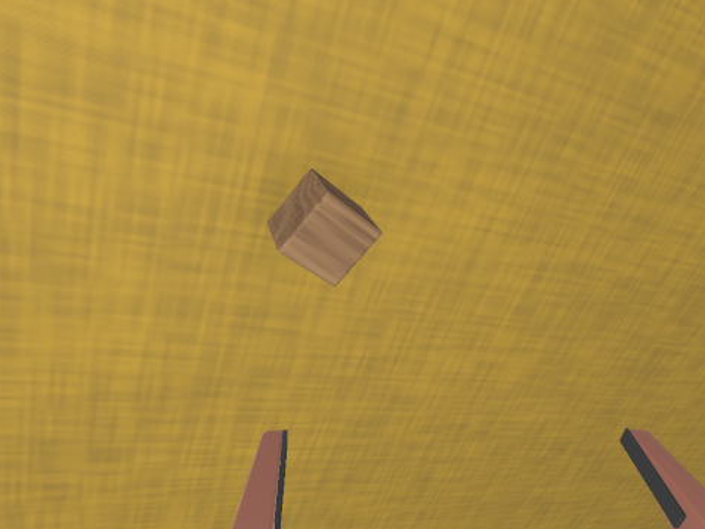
Input: Measure how far the cube at (322,229) and point (538,383) are from each other. Answer in a sentence.
Output: My estimate is 0.251 m.
Input: Any idea how far point (231,288) is from point (457,8)? Answer in a sentence.
Output: It comes to 0.176 m.
Input: How far is the cube at (322,229) from me, looking through this camera? Tell me briefly.
Output: Around 0.217 m.
Input: What distance separates point (457,8) from the camera? Answer in a sentence.
Output: Point (457,8) sits about 0.223 m away.
Input: Distance from camera: which is greater, point (105,347) or point (538,383)? Answer in a sentence.
Output: The farther one is point (538,383).
Input: How far is point (231,288) from where the picture was taken? Tell me briefly.
Output: Around 0.258 m.
